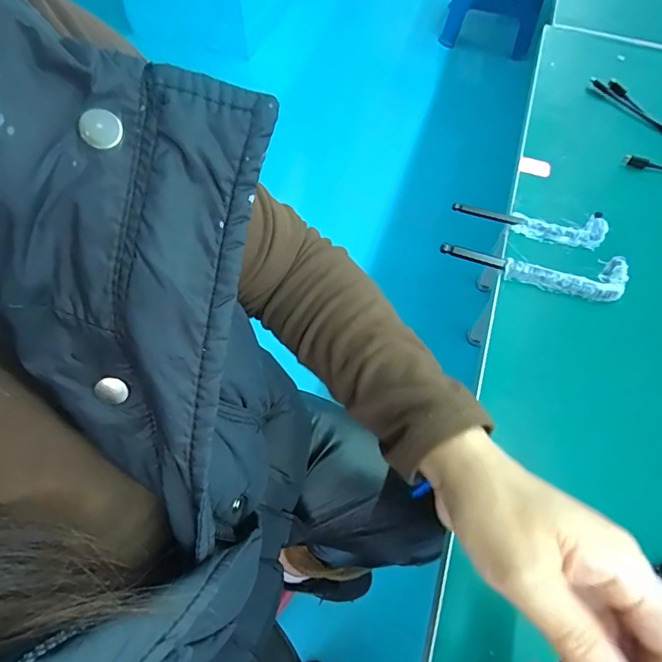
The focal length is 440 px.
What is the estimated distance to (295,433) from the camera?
16.53 inches

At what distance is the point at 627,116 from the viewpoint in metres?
0.555

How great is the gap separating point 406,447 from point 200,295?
6.43 inches

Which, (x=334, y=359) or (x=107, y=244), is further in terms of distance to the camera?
(x=334, y=359)

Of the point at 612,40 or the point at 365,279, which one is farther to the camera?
the point at 612,40

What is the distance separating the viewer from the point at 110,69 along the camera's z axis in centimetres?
11.9

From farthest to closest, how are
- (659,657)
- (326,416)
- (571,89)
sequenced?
(571,89) > (326,416) > (659,657)

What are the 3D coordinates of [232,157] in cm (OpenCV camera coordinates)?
(-2.8, -5.0, 12.7)

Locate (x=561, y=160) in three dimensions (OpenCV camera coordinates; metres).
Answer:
(0.272, -0.201, 0.518)

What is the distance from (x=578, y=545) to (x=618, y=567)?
0.64 inches

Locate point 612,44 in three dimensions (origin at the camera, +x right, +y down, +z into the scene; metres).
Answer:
(0.395, -0.402, 0.616)

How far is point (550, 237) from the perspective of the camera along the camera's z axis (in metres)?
0.457

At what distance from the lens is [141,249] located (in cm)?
12.1

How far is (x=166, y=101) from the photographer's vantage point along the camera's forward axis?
4.79 inches

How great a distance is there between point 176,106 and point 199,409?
0.291ft

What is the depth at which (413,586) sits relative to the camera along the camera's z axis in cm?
82.6

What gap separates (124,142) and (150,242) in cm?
3.0

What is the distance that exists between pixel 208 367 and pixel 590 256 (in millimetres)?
449

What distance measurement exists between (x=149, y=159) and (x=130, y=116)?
1.3cm

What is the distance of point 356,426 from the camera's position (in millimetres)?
508

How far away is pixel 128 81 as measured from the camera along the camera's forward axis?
0.121 meters

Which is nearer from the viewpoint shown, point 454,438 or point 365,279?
point 454,438

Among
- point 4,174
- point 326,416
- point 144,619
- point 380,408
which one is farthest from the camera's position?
point 326,416
